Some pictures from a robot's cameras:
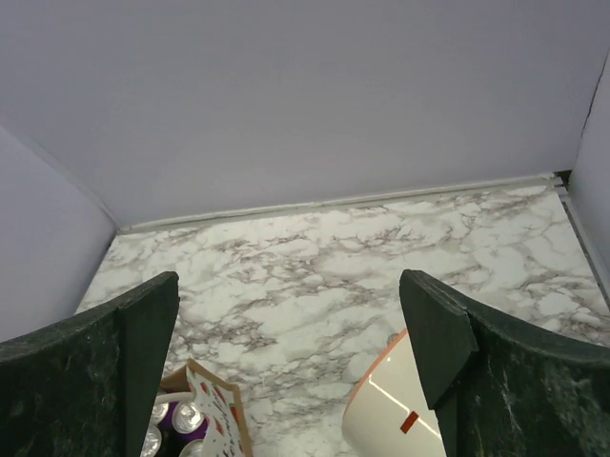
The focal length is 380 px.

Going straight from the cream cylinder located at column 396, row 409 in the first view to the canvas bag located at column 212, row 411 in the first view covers 0.285 m.
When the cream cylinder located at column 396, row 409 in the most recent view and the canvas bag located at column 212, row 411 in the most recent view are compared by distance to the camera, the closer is the cream cylinder.
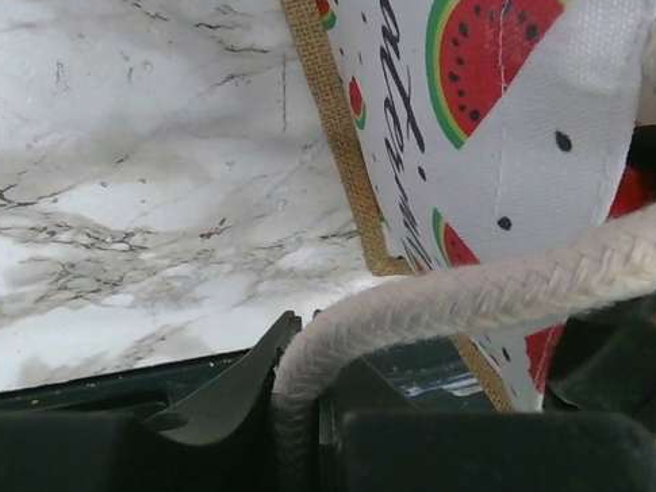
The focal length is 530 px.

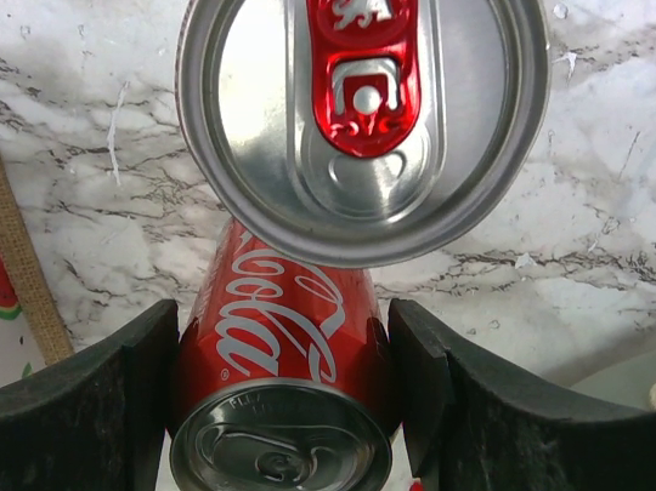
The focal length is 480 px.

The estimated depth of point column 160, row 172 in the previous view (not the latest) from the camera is 0.218 m.
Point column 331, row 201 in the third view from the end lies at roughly 0.909 m from the camera.
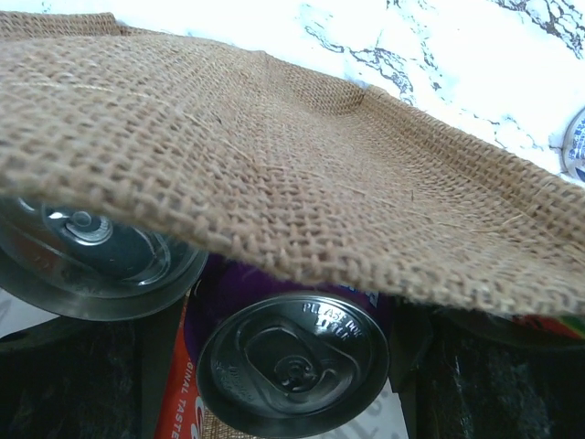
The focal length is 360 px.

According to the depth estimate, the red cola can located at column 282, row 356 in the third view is 0.107 m from the camera.
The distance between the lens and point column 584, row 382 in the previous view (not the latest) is 0.243 m.
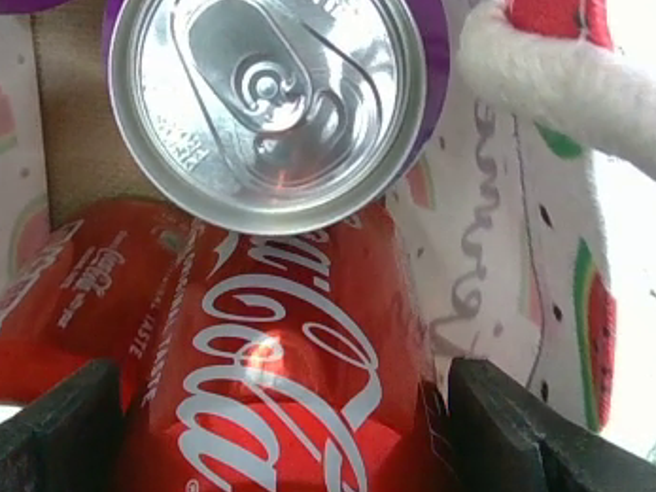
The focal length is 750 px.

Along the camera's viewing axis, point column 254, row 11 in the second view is 0.200 m out.
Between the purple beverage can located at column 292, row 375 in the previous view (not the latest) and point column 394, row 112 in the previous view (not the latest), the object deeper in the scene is point column 394, row 112 in the previous view (not the latest).
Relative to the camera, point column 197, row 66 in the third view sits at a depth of 0.064 m.
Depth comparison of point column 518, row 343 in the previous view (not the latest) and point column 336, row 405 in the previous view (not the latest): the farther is point column 336, row 405 in the previous view (not the latest).
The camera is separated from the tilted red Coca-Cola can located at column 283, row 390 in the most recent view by 0.116 m.
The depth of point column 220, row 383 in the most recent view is 0.118 m.
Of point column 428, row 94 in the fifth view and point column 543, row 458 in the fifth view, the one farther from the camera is point column 428, row 94 in the fifth view.
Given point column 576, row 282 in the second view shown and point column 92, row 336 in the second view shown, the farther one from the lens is point column 92, row 336 in the second view shown.
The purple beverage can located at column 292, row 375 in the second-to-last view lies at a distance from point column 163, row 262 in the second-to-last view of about 0.044 m.
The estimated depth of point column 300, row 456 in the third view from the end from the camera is 0.109 m.
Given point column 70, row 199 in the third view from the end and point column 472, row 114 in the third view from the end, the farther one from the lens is point column 70, row 199 in the third view from the end.
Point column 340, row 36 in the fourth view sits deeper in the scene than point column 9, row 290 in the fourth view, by 0.095 m.
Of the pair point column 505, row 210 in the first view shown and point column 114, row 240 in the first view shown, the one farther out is point column 114, row 240 in the first view shown.
